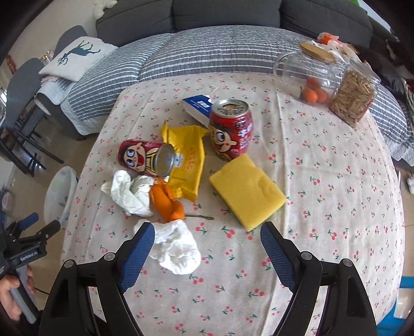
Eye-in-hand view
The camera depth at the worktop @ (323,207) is seven inches.
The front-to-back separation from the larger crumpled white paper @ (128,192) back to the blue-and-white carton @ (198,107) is two inches.
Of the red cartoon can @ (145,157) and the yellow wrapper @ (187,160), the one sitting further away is the yellow wrapper.
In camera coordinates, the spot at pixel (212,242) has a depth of eight inches.
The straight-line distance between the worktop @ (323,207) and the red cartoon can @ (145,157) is ten inches.
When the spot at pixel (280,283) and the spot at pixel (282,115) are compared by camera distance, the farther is the spot at pixel (282,115).
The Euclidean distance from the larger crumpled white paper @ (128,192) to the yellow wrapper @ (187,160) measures four inches.
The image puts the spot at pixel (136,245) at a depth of three inches.
